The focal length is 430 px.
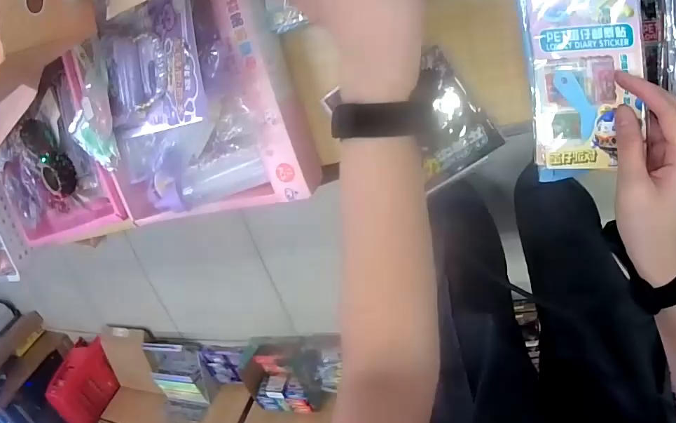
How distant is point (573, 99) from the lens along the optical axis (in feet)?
0.847

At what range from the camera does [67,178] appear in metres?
0.441

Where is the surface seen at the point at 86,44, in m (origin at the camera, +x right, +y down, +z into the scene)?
(-0.268, -0.157, 0.365)

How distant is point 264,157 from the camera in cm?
34.6

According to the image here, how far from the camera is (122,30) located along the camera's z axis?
0.329 m

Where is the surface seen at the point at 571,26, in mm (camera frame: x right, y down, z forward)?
(149, -122, 235)

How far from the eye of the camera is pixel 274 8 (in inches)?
12.33

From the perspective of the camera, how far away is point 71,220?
1.650 feet

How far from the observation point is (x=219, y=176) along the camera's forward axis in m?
0.369

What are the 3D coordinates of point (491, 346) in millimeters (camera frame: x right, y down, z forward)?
(198, 186, 538)

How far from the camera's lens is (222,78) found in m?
0.322

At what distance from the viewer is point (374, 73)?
0.243 meters
